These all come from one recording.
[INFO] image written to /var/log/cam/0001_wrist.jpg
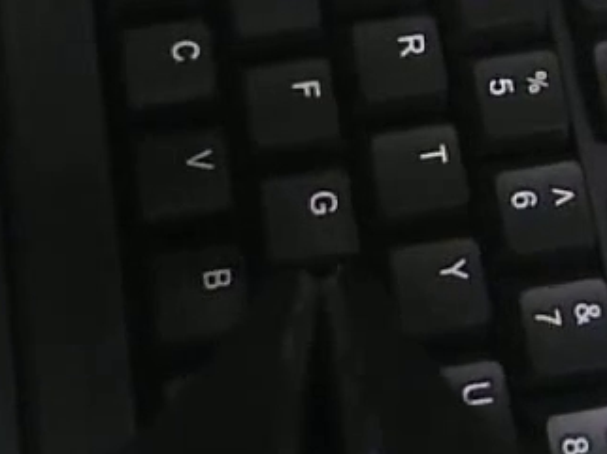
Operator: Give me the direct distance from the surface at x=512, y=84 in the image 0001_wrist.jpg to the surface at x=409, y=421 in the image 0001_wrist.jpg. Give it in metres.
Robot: Going straight from the surface at x=512, y=84 in the image 0001_wrist.jpg to the surface at x=409, y=421 in the image 0001_wrist.jpg covers 0.087 meters.
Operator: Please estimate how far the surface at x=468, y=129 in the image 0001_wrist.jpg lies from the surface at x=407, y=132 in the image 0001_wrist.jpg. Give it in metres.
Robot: The 3D distance between the surface at x=468, y=129 in the image 0001_wrist.jpg and the surface at x=407, y=132 in the image 0001_wrist.jpg comes to 0.010 meters.
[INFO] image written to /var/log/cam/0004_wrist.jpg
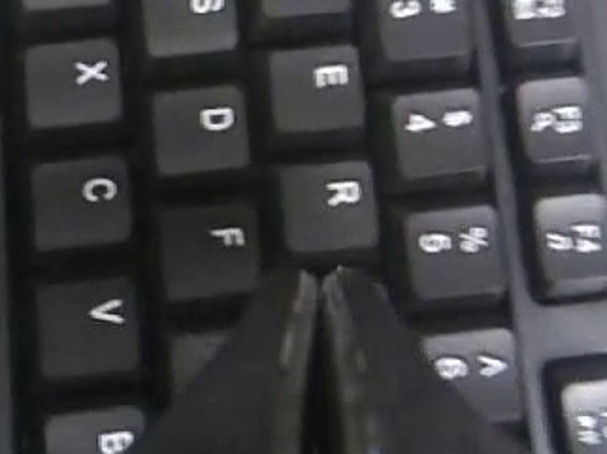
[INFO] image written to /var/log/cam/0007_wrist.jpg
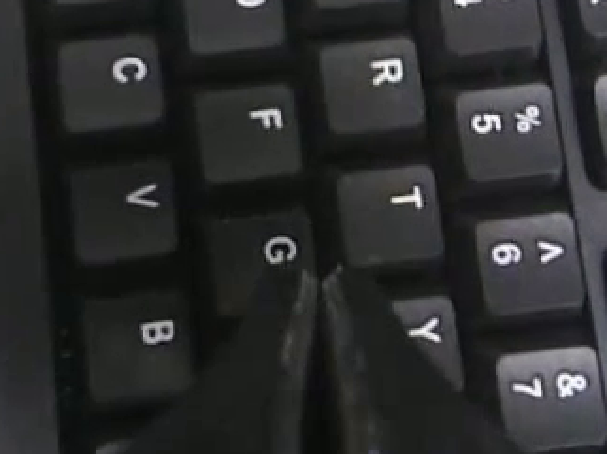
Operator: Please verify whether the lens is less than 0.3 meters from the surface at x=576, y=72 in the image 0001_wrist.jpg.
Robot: yes
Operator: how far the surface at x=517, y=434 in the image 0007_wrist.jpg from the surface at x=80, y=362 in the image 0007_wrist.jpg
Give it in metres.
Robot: The estimated distance from the surface at x=80, y=362 in the image 0007_wrist.jpg to the surface at x=517, y=434 in the image 0007_wrist.jpg is 0.062 meters.
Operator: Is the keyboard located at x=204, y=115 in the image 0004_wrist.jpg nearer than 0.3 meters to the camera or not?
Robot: yes
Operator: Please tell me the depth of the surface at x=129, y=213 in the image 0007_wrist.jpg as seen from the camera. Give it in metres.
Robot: In camera coordinates, the surface at x=129, y=213 in the image 0007_wrist.jpg has a depth of 0.134 meters.
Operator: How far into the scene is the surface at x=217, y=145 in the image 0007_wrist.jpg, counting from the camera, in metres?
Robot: The scene depth at the surface at x=217, y=145 in the image 0007_wrist.jpg is 0.134 meters.
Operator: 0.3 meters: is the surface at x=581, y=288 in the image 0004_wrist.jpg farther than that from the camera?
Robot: no
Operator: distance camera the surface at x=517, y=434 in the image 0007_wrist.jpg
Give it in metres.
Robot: The depth of the surface at x=517, y=434 in the image 0007_wrist.jpg is 0.135 meters.
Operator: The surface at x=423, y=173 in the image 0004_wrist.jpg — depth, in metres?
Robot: The surface at x=423, y=173 in the image 0004_wrist.jpg appears at a camera distance of 0.147 meters.
